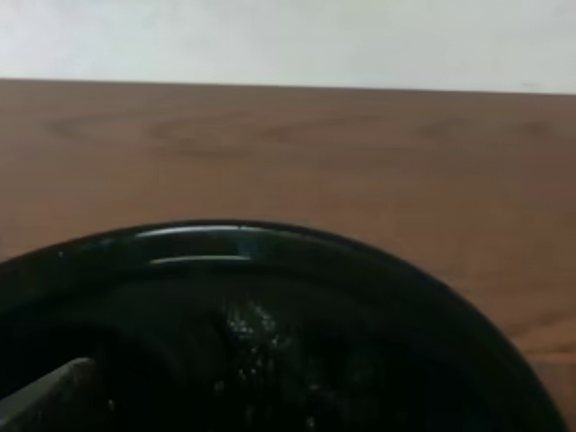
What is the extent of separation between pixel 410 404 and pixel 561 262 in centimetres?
15.6

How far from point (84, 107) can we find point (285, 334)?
38.8 centimetres

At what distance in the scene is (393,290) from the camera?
13.64 inches

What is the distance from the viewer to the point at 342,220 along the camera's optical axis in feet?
1.423

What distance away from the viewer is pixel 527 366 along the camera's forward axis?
292 mm

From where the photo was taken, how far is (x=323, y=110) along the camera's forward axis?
1.938ft

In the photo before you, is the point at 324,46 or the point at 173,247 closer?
the point at 173,247

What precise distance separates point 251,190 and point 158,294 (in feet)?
0.445

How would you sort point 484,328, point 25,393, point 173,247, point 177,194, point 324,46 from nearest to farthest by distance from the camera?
1. point 25,393
2. point 484,328
3. point 173,247
4. point 177,194
5. point 324,46

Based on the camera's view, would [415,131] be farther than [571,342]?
Yes

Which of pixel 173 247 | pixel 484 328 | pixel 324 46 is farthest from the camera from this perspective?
pixel 324 46

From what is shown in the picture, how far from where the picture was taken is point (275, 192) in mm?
472

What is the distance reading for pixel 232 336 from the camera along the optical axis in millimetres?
340

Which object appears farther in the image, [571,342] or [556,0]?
[556,0]

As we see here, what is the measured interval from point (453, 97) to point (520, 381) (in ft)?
1.252

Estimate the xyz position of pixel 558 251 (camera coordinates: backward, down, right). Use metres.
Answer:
(-0.385, 0.024, 0.178)

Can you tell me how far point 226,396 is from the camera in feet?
1.018

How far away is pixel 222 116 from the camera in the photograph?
59.4 centimetres

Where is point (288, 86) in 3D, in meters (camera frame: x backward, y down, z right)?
(-0.634, -0.134, 0.003)

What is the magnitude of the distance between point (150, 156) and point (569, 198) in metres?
0.338

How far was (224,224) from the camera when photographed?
0.393 m

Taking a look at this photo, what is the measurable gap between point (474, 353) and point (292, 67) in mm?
393

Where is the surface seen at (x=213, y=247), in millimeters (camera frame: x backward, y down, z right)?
(-384, 18, -43)
